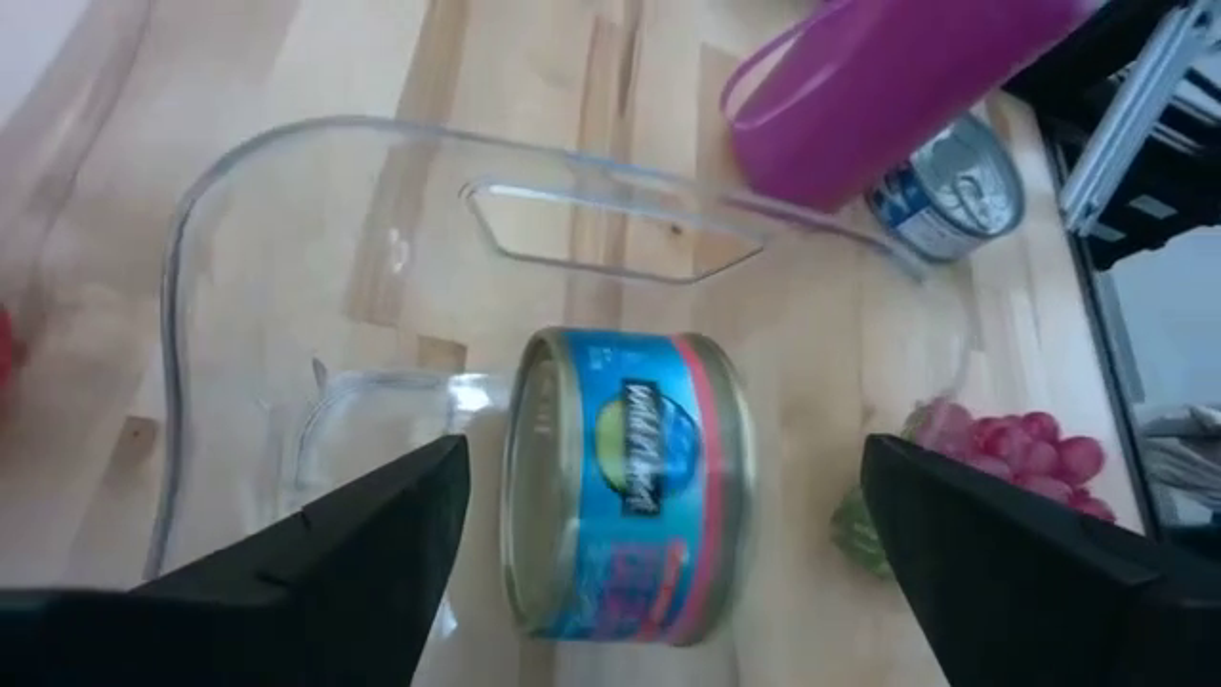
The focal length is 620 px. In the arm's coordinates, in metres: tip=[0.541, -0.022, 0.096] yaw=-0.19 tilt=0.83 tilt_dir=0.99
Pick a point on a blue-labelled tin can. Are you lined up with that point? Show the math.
Blue-labelled tin can: at (630, 483)
Spot straight below the gripper: (621, 481)
Error right in the picture ≈ 0.002 m
Error up in the picture ≈ -0.001 m
Picture right, in the arm's axes = (cos(yaw), sin(yaw)) = (cos(-0.19), sin(-0.19)) = (0.982, -0.189)
Picture up, in the arm's axes = (-sin(yaw), cos(yaw)) = (0.189, 0.982)
Move = error right * picture right + error up * picture up = 0.002 * (0.982, -0.189) + (-0.001) * (0.189, 0.982) = (0.002, -0.001) m
Target = tip + move = (0.541, -0.022) + (0.002, -0.001) = (0.543, -0.023) m
Length of the move = sqrt(0.002^2 + (-0.001)^2) = 0.002 m
Lined up (within 0.02 m)? 0.002 < 0.02, so yes
